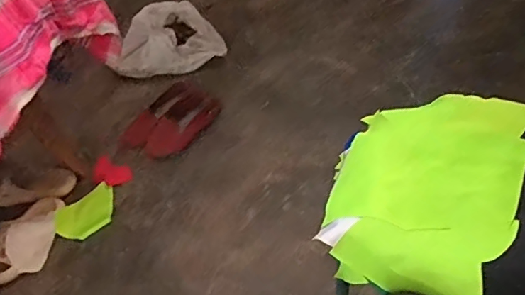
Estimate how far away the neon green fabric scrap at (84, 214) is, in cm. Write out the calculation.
Opposite edges: (55, 233), (113, 196)
Physical span ≈ 17.1 cm
Span in pixels = √((113 - 55)² + (233 - 196)²) = 69 px
Focal length ≈ 520 px
Depth = focal length · physical span / span in pixels = 520 · 17.1 / 69 = 128.9 cm
